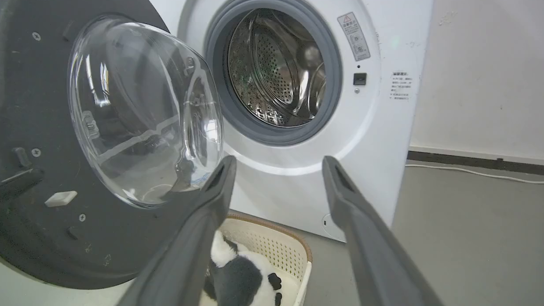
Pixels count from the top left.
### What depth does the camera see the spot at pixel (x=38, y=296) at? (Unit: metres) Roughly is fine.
Its depth is about 0.60 metres.

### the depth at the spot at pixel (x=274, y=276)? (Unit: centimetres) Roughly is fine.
It's about 47 centimetres away.

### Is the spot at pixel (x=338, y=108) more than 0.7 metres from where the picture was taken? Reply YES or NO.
NO

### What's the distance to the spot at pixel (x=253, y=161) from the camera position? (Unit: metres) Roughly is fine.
Its depth is about 0.62 metres.

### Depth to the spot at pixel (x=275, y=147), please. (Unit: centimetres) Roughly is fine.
Depth: 56 centimetres.

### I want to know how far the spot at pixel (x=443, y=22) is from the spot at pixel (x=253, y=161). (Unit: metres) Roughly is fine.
I get 0.75 metres.

